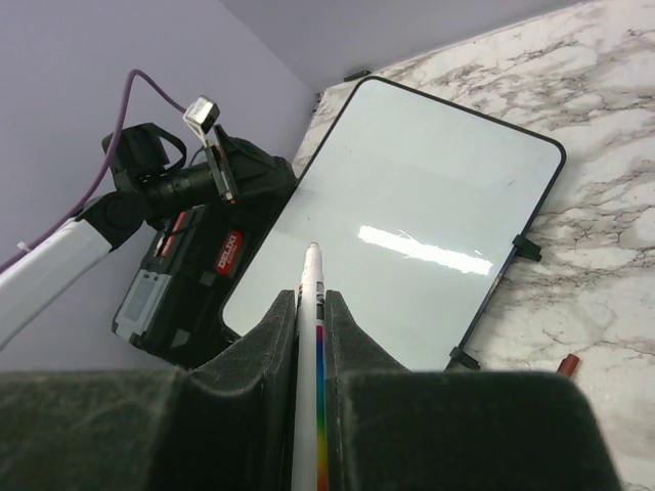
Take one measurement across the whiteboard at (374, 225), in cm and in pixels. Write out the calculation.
Actual size ~ 29.1 cm
Edges: (298, 183), (492, 290)
Apparent size = sqrt((492 - 298)**2 + (290 - 183)**2) = 222 px
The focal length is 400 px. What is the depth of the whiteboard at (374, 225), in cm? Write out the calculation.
Depth = focal length * actual size / apparent size = 400 * 29.1 / 222 = 52.4 cm
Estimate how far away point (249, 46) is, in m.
0.929
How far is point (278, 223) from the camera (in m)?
0.566
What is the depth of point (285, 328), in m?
0.108
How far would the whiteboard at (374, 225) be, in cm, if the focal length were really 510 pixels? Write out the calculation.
Depth = focal length * actual size / apparent size = 510 * 29.1 / 222 = 66.9 cm
